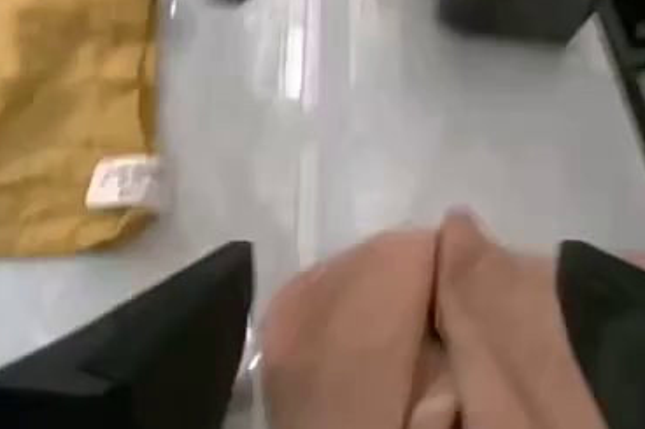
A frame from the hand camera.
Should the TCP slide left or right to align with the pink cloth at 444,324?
right
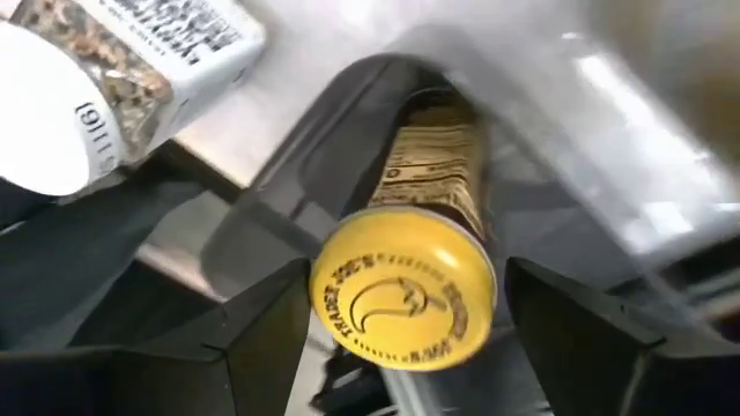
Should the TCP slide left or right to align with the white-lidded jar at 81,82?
left
